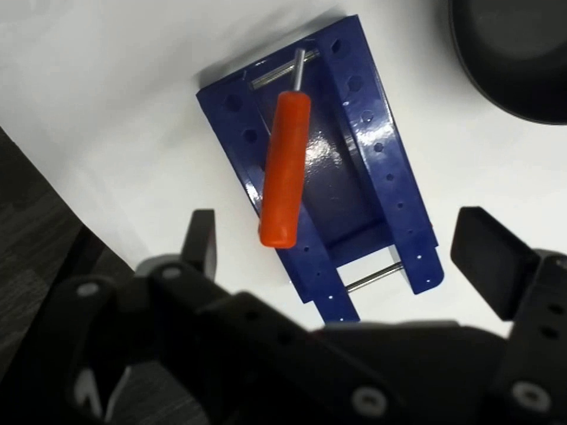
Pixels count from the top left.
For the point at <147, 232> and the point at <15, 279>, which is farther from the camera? The point at <15, 279>
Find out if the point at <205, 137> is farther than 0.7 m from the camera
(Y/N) N
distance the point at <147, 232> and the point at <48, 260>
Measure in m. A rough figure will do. 1.17 m
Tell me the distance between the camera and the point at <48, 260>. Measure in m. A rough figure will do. 1.34 m
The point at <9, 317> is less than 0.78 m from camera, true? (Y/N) N
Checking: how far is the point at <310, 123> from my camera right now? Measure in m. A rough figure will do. 0.33 m
